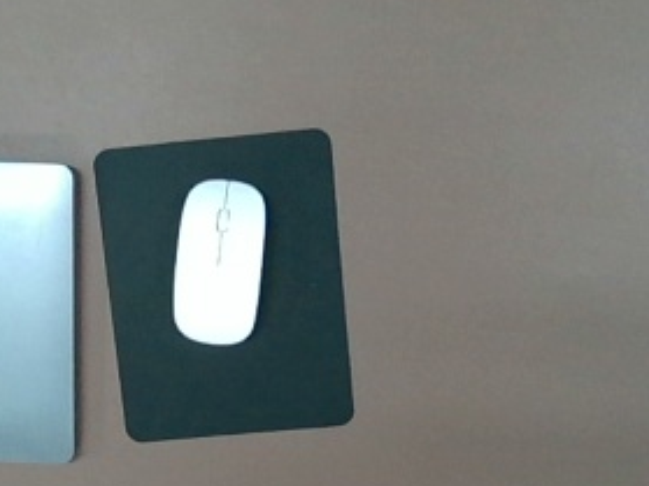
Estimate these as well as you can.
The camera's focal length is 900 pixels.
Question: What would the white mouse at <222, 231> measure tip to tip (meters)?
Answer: about 0.111 m

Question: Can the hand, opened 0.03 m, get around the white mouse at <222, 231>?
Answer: no

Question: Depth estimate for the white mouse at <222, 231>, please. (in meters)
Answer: about 0.606 m

